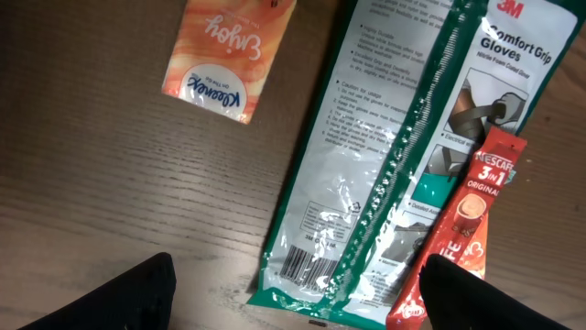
What's the horizontal offset of the teal packet at (359, 210) from the tool tip in this view in mm? A rough figure will do. Answer in a sentence.
Laterally, the teal packet at (359, 210) lies away from the gripper tips by 44 mm right.
How deep is the teal packet at (359, 210) relative to the fingertips, in the gripper's pointing direction in mm? A rough figure will do. Answer in a sentence.
Along where the gripper points, the separation between its tips and the teal packet at (359, 210) is 96 mm.
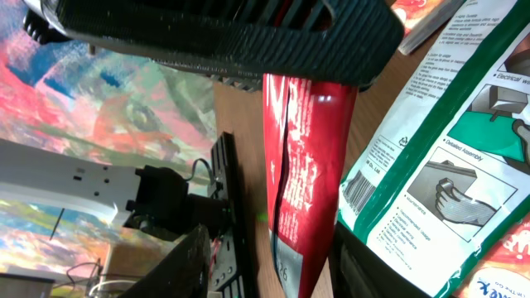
What's the horizontal offset of the pale green packet at (445, 165) from the tool tip in this view in mm? A rough figure will do. Answer in a sentence.
Laterally, the pale green packet at (445, 165) lies away from the gripper tips by 117 mm right.
How deep is the pale green packet at (445, 165) relative to the fingertips, in the gripper's pointing direction in mm? A rough figure will do. Answer in a sentence.
Along where the gripper points, the separation between its tips and the pale green packet at (445, 165) is 79 mm.
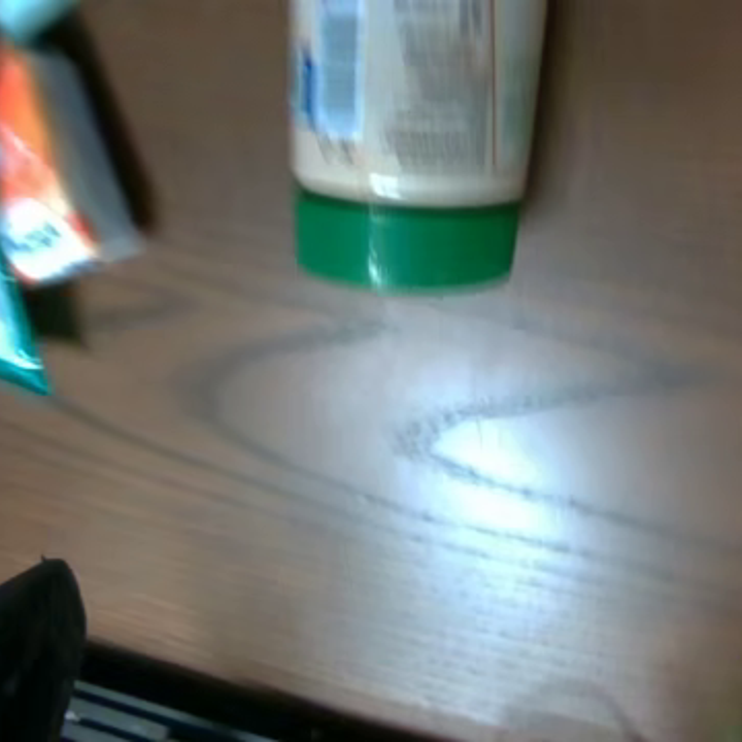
What's the horizontal offset of the green cap at (376, 246) from the tool tip in this view in mm? A rough figure will do. Answer in a sentence.
Laterally, the green cap at (376, 246) lies away from the gripper tips by 8 mm left.
How deep is the bottle at (417, 69) relative to the fingertips, in the gripper's pointing direction in mm? A rough figure will do. Answer in a sentence.
Along where the gripper points, the separation between its tips and the bottle at (417, 69) is 101 mm.
